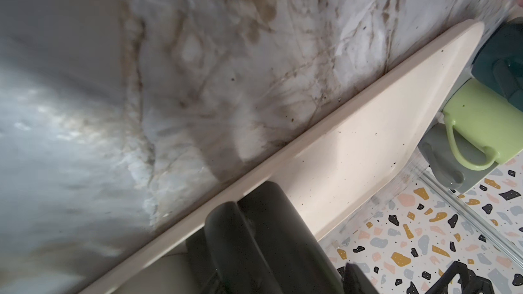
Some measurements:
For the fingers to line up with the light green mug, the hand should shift 26.9 centimeters right.
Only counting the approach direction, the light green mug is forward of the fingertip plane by 20.3 centimeters.
